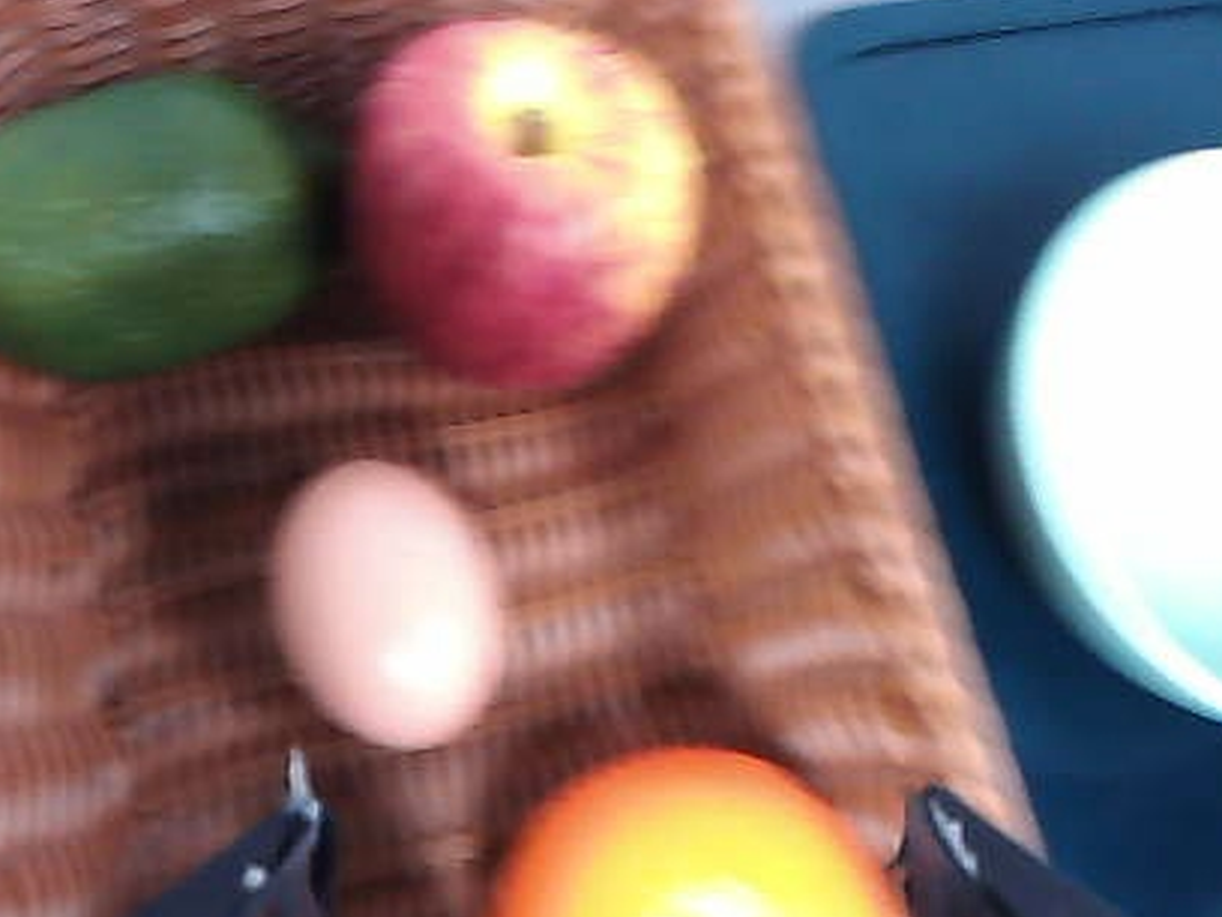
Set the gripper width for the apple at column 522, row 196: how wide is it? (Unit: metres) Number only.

0.07

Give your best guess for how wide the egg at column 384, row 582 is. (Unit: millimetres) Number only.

46

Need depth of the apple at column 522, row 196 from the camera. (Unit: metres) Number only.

0.26

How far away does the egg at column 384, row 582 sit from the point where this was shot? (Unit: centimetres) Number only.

26

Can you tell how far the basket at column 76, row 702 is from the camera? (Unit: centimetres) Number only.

28

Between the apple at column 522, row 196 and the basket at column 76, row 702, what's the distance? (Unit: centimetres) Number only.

14

